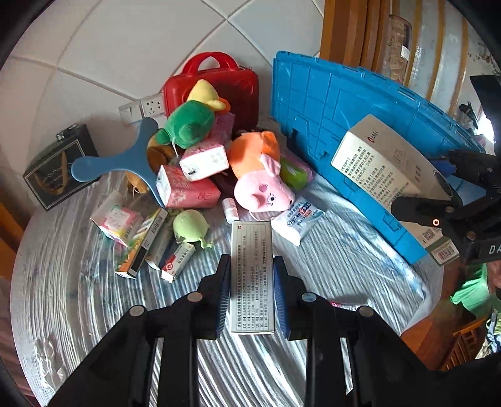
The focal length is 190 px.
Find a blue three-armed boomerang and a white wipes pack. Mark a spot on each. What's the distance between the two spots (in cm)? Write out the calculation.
Blue three-armed boomerang: at (125, 157), depth: about 33.8 cm
White wipes pack: at (297, 219), depth: about 39.5 cm
Gap across the image: about 38.9 cm
Depth gap = 39.5 - 33.8 = 5.7 cm
Total distance = sqrt(gap across the image^2 + depth gap^2) = sqrt(38.9^2 + 5.7^2) = 39.3 cm
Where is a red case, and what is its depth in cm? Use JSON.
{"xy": [219, 85], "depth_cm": 47.6}
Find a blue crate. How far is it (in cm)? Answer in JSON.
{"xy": [344, 103], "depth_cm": 28.1}
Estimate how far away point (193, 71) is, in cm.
43.1
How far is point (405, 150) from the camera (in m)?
0.165
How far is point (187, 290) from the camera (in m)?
0.309
